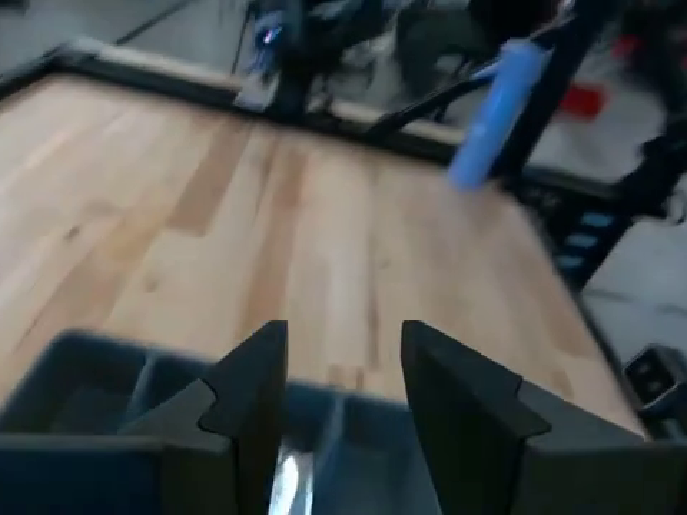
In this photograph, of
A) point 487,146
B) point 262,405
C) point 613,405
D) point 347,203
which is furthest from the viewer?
point 487,146

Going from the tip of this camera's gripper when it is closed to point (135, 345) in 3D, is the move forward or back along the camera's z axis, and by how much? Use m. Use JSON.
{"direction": "forward", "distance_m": 0.165}

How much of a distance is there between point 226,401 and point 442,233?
1.784ft

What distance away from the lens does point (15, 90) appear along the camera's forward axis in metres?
0.592

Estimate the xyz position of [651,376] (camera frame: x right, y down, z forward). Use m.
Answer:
(0.262, 0.102, 0.415)

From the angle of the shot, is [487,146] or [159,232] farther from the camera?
[487,146]

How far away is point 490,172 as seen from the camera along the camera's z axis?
0.740 meters

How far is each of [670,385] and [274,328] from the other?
42.3 cm

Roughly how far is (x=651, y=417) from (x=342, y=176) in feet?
1.403

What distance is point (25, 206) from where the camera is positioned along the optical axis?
417mm

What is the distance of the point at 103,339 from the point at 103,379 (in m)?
0.032

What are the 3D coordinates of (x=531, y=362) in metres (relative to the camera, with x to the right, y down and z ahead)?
(0.172, 0.097, 0.439)

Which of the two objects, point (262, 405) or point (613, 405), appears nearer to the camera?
point (262, 405)

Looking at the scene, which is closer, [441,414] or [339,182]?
[441,414]

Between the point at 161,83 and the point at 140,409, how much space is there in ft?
2.008

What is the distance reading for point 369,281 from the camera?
0.472 m

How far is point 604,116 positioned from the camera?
4205 mm

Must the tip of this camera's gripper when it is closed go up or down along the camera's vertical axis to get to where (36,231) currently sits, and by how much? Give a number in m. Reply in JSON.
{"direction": "up", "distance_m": 0.044}

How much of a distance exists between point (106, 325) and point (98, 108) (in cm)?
41.5

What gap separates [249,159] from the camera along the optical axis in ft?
2.012

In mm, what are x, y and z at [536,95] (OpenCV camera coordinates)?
(270, -229, 678)

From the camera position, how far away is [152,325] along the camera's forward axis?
0.350 m

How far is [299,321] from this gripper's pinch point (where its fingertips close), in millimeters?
294

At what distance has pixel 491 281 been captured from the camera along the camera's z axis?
533 mm

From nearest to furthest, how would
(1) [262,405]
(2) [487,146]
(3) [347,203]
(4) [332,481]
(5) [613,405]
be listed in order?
(1) [262,405] → (4) [332,481] → (5) [613,405] → (3) [347,203] → (2) [487,146]

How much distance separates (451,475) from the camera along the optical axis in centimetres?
8.0

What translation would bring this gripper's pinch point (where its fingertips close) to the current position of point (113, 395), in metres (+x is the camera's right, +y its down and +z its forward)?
(-0.151, 0.070, 0.179)
